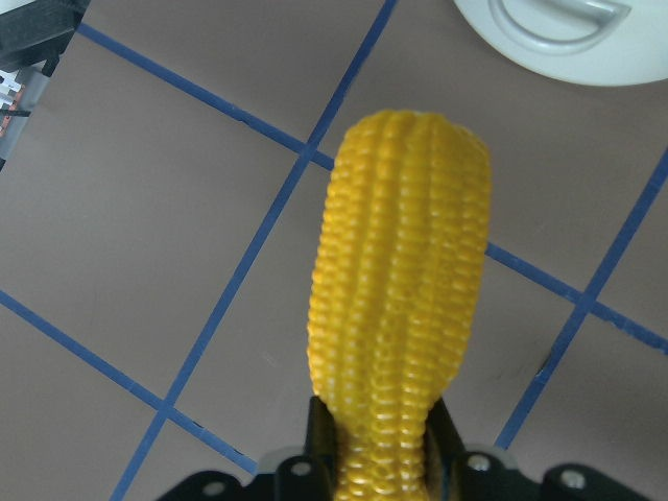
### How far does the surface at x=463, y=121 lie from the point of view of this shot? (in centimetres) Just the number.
37.1

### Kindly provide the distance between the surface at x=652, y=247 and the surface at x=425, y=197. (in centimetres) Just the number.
29.5

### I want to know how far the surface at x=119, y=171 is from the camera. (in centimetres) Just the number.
41.0

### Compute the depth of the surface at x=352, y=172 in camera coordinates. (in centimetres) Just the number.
14.4

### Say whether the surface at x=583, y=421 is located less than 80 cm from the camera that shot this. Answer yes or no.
Yes

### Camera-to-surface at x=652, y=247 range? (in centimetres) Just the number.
34.7

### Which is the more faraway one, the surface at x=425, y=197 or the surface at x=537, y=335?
surface at x=537, y=335

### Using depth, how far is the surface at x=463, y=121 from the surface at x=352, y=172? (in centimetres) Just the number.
25.7

